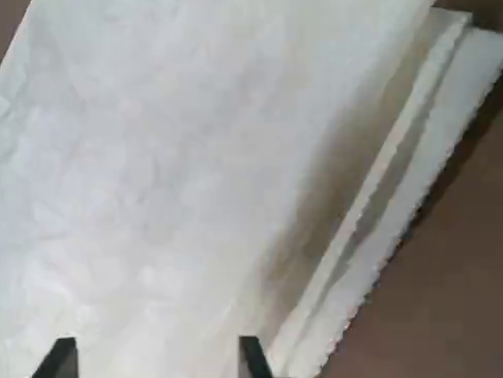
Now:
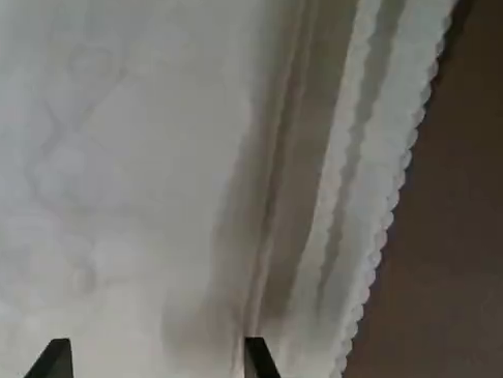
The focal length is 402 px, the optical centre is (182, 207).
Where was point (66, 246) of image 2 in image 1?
[133, 259]
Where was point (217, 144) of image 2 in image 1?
[258, 229]
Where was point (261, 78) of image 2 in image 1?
[298, 200]
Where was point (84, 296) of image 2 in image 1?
[131, 297]
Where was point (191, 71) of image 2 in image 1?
[258, 181]
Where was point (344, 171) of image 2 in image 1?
[329, 273]
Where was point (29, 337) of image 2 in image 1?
[78, 313]
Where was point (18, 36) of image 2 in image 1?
[158, 118]
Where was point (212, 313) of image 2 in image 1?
[215, 337]
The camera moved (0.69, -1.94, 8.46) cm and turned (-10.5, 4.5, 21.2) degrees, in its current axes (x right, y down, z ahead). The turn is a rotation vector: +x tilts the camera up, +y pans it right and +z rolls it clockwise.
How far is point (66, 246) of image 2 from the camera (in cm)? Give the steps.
Match in image 1: (133, 259)
Lens distortion: small
Corrected for the turn = (133, 259) rotated by (10.5, -4.5, -21.2) degrees = (111, 207)
Parallax in x = 111 − 66 = 45 px
Pixels from centre = 111 − 182 = -71 px
Depth = (focal length × move right − pixels from centre × move ahead) ÷ parallax = (402 × 0.69 − (-71) × 8.46) ÷ 45 = (277.38 − (-600.66)) ÷ 45 = 878.04 ÷ 45 = 19.5 cm
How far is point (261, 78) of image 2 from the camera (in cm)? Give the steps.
Match in image 1: (298, 200)
Lens distortion: small
Corrected for the turn = (298, 200) rotated by (10.5, -4.5, -21.2) degrees = (244, 91)
Parallax in x = 244 − 261 = -17 px
Pixels from centre = 244 − 182 = 62 px
Depth = (focal length × move right − pixels from centre × move ahead) ÷ parallax = (402 × 0.69 − 62 × 8.46) ÷ (-17) = (277.38 − 524.52) ÷ (-17) = -247.14 ÷ (-17) = 14.5 cm
